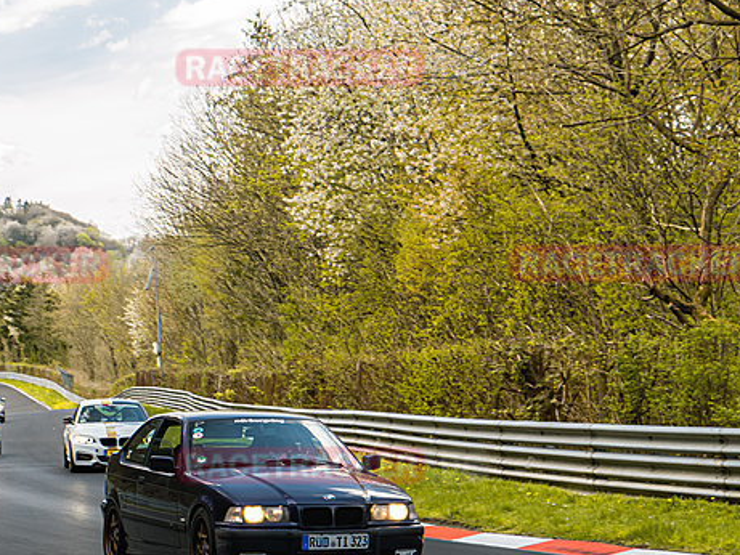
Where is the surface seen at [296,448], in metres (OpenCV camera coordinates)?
(-0.66, 1.53, 12.51)

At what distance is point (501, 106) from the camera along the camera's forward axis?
24.4m

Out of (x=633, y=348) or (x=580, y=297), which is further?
(x=580, y=297)

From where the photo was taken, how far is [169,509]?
12.0m

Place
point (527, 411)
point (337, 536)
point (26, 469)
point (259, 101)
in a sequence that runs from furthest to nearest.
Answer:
point (259, 101), point (26, 469), point (527, 411), point (337, 536)

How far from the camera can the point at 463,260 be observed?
28.0 metres

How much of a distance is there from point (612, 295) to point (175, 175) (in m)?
28.9

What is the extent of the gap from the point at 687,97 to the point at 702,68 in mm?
483

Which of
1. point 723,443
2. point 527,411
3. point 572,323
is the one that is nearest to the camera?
point 723,443

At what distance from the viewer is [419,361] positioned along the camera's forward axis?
24.5m

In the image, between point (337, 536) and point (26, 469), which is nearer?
point (337, 536)

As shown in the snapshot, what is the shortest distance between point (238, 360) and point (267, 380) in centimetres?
2127

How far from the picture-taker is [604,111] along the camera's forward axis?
21.5 metres

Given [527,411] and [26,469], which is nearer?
[527,411]

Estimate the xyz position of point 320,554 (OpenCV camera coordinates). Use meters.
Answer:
(-0.39, 2.19, 11.08)

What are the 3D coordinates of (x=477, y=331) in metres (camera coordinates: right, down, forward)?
(2.19, 1.10, 28.70)

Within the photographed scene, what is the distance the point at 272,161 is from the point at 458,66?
65.7 ft

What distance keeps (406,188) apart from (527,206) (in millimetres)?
7704

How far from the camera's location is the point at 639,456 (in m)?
17.1

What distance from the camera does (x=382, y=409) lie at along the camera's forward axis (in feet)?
89.2

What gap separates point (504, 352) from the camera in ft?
71.1

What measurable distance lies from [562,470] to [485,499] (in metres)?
1.12

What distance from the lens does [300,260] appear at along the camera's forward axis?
44.9 m
